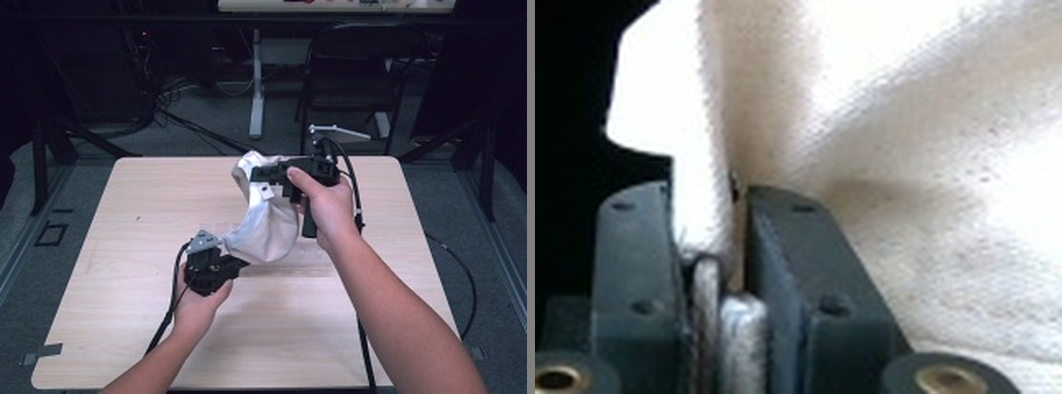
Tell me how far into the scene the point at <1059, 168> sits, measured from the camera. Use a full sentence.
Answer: The image puts the point at <1059, 168> at a depth of 16.7 centimeters.
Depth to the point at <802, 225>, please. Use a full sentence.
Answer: The range from the camera to the point at <802, 225> is 9.9 centimeters.
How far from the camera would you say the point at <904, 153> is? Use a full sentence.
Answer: Seen from the camera, the point at <904, 153> lies at a depth of 15.6 centimeters.
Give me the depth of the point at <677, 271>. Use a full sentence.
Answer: The point at <677, 271> has a depth from the camera of 8.9 centimeters.
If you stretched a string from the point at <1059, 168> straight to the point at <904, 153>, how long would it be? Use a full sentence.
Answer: A string stretched from the point at <1059, 168> to the point at <904, 153> would measure 3.2 centimeters.
